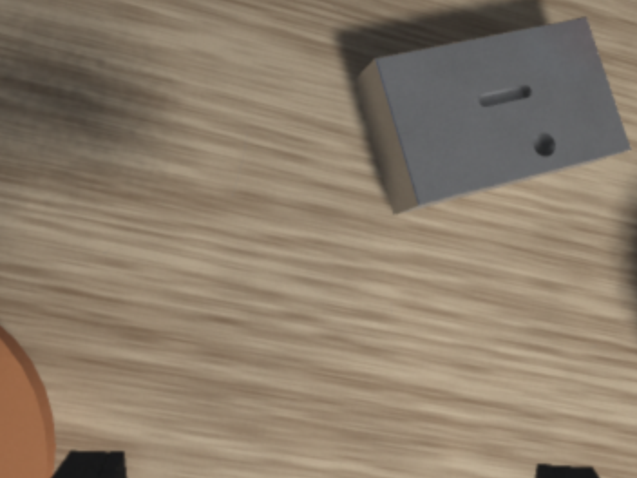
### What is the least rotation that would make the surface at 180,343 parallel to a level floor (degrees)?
0

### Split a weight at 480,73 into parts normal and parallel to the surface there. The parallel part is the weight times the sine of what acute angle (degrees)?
0

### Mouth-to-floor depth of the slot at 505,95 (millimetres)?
5

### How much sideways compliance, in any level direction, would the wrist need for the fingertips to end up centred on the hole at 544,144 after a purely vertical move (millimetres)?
139

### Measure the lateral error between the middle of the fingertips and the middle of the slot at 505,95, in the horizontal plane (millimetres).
141

